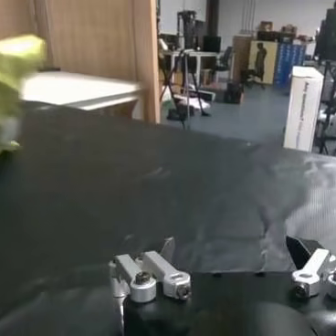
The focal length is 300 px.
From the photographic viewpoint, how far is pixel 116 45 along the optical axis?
1605mm

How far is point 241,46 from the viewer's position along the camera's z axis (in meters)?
5.602

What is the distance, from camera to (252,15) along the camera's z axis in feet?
18.510

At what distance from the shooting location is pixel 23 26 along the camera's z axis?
6.674 ft

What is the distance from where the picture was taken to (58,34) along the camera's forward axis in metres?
1.743

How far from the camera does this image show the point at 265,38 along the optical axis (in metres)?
5.532
